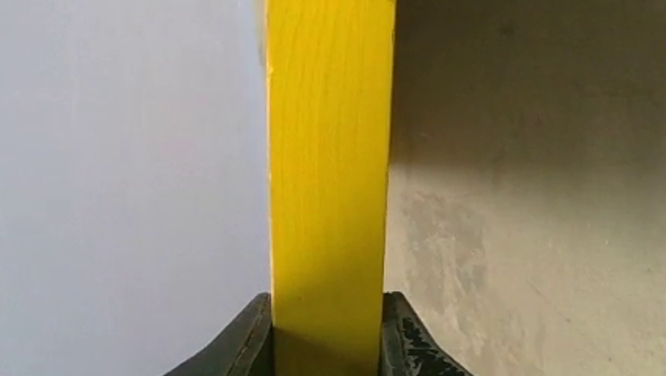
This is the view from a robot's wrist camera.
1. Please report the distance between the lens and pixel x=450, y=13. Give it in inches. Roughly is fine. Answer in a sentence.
In camera coordinates, pixel x=450, y=13 has a depth of 14 in.
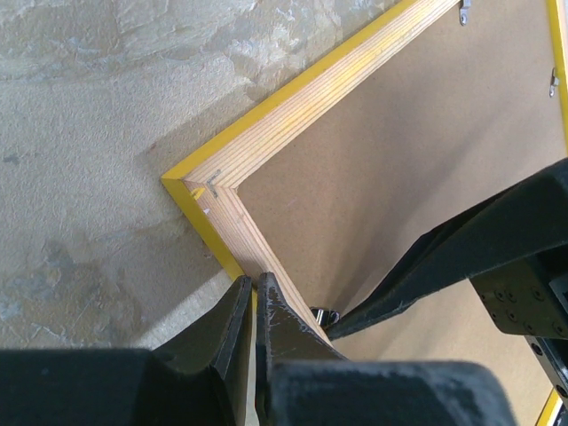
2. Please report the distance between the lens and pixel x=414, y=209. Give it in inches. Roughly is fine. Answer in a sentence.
In camera coordinates, pixel x=414, y=209 has a depth of 9 in.
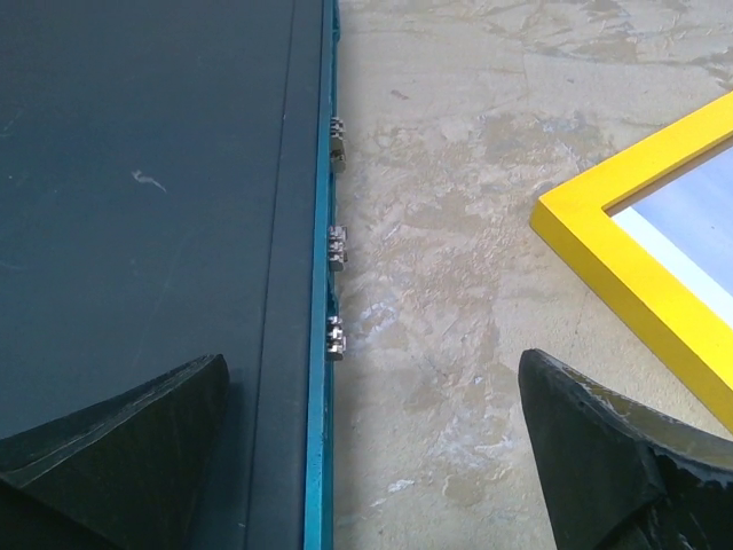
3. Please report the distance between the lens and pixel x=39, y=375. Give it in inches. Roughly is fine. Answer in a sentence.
In camera coordinates, pixel x=39, y=375 has a depth of 6 in.
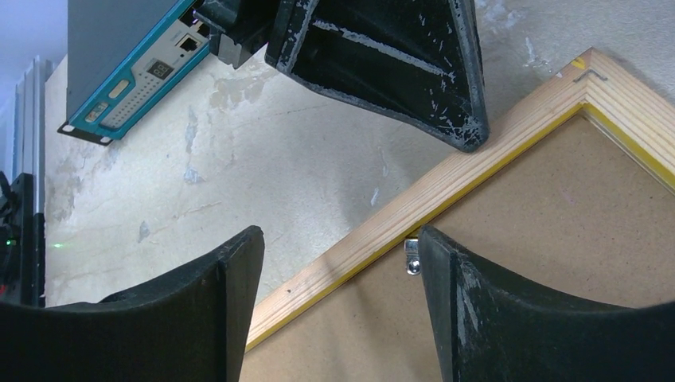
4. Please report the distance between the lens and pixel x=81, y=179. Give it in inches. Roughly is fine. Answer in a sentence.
In camera coordinates, pixel x=81, y=179 has a depth of 14 in.
